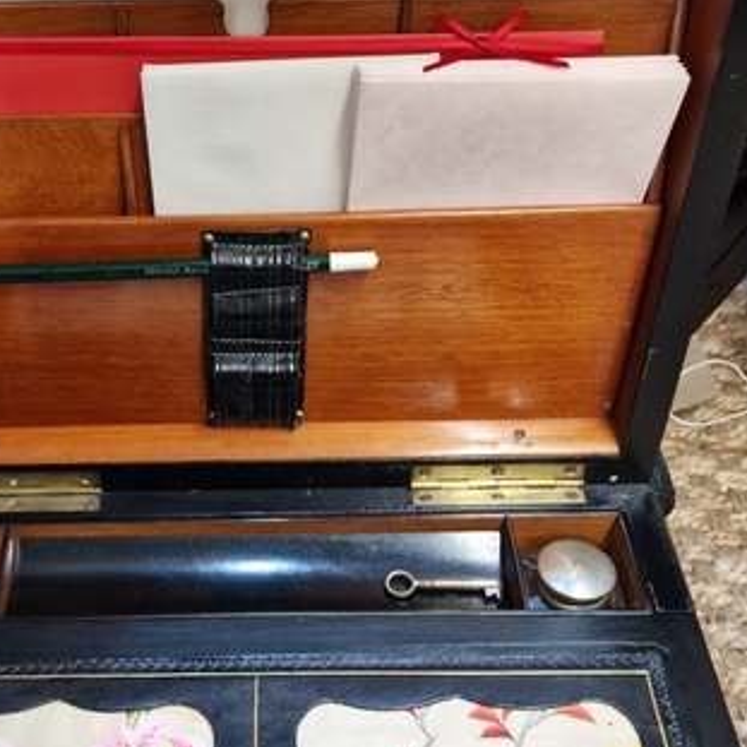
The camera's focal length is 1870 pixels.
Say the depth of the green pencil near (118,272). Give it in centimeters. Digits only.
71.3
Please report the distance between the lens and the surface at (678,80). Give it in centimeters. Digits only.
66.3
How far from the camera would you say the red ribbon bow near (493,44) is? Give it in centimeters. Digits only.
66.8
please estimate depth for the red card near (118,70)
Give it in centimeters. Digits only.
67.4
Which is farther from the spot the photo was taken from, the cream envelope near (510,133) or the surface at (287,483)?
surface at (287,483)
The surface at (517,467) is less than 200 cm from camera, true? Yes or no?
Yes
